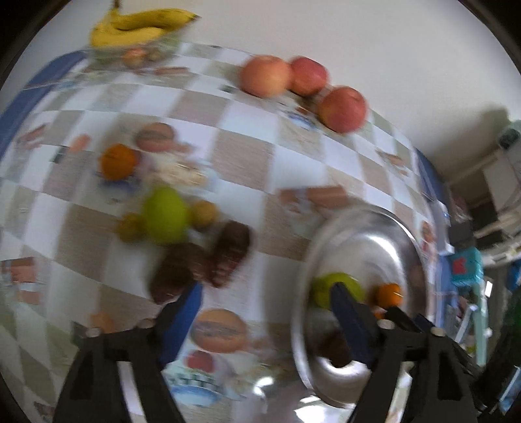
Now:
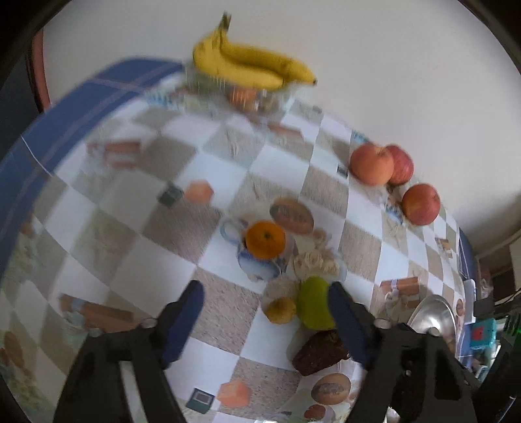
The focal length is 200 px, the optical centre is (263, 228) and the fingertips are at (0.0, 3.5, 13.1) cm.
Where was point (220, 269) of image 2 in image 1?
[85, 200]
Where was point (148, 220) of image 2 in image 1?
[44, 179]
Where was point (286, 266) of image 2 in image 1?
[142, 185]
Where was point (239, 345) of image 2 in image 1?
[99, 271]
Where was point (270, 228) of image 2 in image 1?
[118, 150]
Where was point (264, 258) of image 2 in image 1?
[115, 179]
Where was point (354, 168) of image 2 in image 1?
[243, 83]
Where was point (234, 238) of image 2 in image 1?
[98, 171]
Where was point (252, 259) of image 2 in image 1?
[111, 185]
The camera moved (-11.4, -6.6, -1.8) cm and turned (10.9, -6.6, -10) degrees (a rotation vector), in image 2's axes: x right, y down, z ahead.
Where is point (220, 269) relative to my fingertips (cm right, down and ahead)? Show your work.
Match in image 1: (85, 200)
Lens distortion: too large to triangulate
Depth by eye ≈ 18.2 cm
Right of the camera ≈ -4.1 cm
Down from the camera ≈ 3.8 cm
Offset = (right, down, depth) - fingertips = (-4.1, 3.8, 18.2) - (0.0, 3.5, 13.1) = (-4.1, 0.3, 5.1) cm
Between the fingers? no
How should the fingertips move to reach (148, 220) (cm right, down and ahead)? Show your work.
Match in image 1: (44, 179)
Lens distortion: too large to triangulate
Depth by eye ≈ 17.8 cm
Right of the camera ≈ -11.7 cm
Down from the camera ≈ -0.9 cm
Offset = (right, down, depth) - fingertips = (-11.7, -0.9, 17.8) - (0.0, 3.5, 13.1) = (-11.7, -4.4, 4.7) cm
Between the fingers? no
